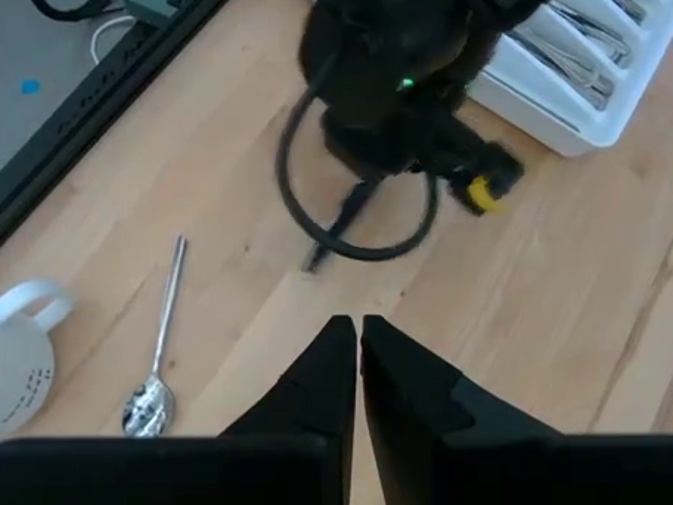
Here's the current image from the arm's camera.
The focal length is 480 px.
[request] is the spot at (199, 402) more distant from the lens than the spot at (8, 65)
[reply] no
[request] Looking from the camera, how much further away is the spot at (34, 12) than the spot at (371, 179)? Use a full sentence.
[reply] Taking the spot at (371, 179) as the reference, the spot at (34, 12) is farther away by 42.7 inches.
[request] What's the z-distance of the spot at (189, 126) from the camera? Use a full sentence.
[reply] From where the picture was taken, the spot at (189, 126) is about 16.9 inches away.
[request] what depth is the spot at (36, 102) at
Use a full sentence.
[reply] The depth of the spot at (36, 102) is 52.0 inches.
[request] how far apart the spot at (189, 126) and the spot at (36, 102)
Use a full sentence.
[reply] From the spot at (189, 126) to the spot at (36, 102) it is 46.8 inches.
